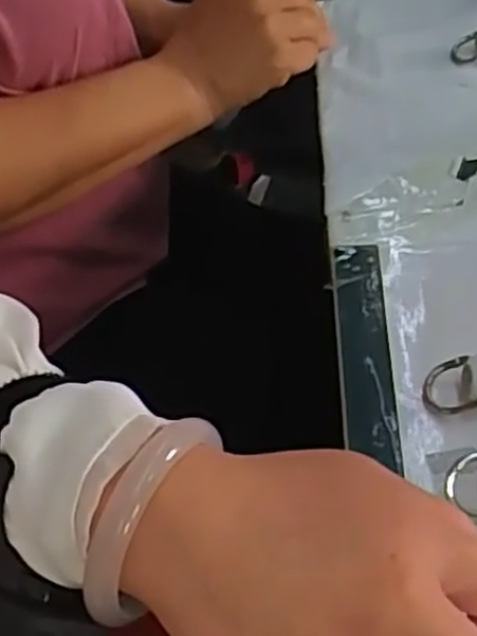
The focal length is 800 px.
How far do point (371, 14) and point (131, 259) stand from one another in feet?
0.850

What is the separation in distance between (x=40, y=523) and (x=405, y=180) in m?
0.317

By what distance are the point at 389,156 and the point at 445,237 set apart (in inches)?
3.13

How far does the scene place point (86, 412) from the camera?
25.6 cm

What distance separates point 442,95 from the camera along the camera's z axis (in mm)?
544

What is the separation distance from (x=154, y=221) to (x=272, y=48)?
157 mm

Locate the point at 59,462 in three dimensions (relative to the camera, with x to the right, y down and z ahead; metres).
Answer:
(-0.054, 0.044, 0.242)

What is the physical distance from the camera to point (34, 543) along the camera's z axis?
0.249 metres

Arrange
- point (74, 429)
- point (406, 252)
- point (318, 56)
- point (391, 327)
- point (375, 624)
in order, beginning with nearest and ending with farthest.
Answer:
point (375, 624) → point (74, 429) → point (391, 327) → point (406, 252) → point (318, 56)

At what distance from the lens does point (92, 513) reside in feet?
0.772

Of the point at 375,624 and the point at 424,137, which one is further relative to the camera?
the point at 424,137

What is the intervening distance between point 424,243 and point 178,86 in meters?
0.196

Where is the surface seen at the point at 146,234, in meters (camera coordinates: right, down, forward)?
(-0.068, -0.062, 0.609)

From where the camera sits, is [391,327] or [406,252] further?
[406,252]

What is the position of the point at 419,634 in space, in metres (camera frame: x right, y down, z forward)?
(0.051, 0.089, 0.216)

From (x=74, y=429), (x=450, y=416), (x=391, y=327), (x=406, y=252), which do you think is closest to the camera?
(x=74, y=429)

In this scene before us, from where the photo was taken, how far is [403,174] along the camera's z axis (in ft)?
1.580

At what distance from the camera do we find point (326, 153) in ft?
1.676

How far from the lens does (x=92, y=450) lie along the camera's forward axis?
0.242 metres

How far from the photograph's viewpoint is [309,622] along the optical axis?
0.216 m

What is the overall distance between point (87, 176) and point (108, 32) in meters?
0.096

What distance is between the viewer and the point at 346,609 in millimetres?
215

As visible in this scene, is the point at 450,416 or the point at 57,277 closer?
the point at 450,416
